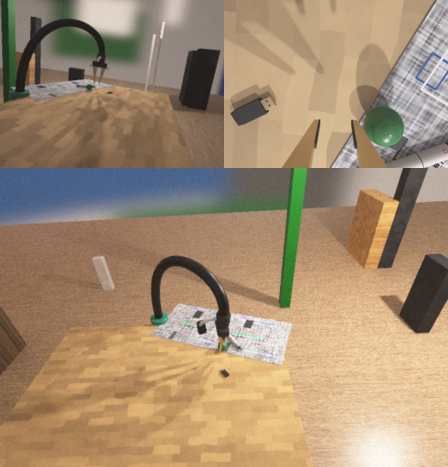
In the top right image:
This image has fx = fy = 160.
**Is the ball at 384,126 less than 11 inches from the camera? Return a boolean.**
true

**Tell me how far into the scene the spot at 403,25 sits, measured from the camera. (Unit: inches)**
6.7 inches

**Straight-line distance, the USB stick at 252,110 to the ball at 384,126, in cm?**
13.4 centimetres

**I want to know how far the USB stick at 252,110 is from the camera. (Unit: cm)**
17.2 centimetres

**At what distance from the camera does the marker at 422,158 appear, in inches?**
7.3 inches

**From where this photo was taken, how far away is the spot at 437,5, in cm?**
16.5 centimetres

